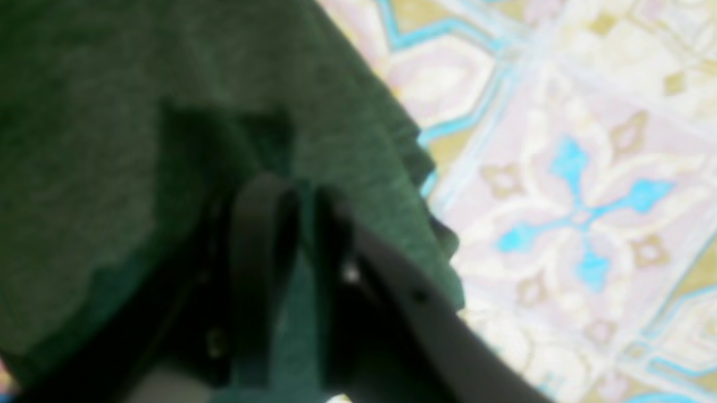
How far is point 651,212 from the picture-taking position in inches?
7.56

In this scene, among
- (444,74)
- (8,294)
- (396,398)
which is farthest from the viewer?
(444,74)

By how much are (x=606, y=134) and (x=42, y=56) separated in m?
0.182

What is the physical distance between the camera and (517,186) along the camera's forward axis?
184mm

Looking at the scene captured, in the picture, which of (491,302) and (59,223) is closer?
(59,223)

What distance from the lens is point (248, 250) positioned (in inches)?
3.41

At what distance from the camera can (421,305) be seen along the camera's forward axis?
79mm

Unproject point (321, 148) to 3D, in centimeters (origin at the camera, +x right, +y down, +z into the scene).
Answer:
(-1.1, -1.5, 14.0)

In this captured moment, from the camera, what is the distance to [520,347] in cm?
19.4

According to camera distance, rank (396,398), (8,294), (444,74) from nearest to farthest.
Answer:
(396,398), (8,294), (444,74)

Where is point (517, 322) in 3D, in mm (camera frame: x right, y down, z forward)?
(59, 46, 192)

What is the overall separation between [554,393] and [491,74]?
0.407ft

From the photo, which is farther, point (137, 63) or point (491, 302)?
point (491, 302)

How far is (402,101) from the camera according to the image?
6.80 inches

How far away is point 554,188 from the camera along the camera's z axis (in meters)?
0.186

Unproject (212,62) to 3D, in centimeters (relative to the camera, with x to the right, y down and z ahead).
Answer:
(-4.0, -3.8, 13.3)

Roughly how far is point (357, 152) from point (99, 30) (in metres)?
0.081

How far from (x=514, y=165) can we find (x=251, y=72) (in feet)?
0.321

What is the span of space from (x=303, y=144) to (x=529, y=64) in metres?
0.086

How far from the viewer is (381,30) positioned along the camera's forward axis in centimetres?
16.8

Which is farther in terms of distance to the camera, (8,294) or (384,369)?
(8,294)

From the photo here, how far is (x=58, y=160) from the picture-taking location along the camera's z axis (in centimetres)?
13.4

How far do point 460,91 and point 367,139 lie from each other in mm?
49
